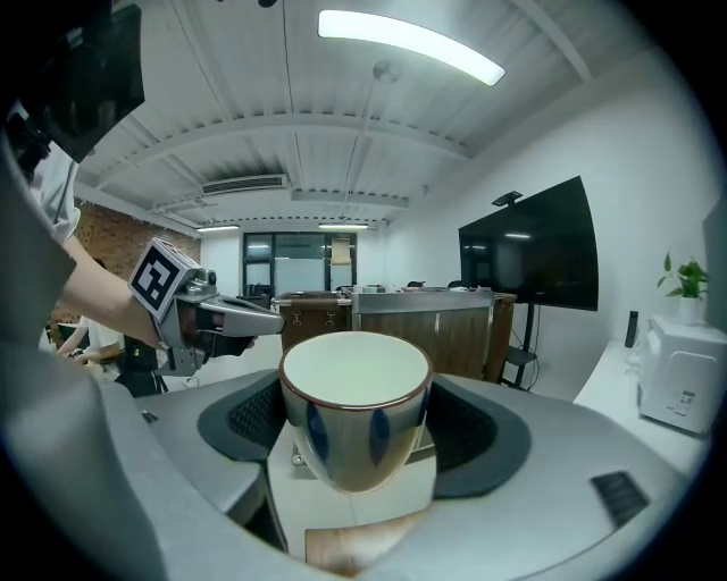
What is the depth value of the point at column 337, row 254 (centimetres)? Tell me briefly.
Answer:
Maybe 482 centimetres.
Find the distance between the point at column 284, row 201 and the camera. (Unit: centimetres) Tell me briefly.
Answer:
Maybe 317 centimetres.
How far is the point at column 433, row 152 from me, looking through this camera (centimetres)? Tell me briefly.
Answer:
Maybe 189 centimetres.
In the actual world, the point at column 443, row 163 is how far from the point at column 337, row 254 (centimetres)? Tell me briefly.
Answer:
Roughly 343 centimetres in a straight line.
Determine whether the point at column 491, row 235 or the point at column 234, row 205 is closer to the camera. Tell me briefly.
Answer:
It looks like the point at column 491, row 235 is nearer.
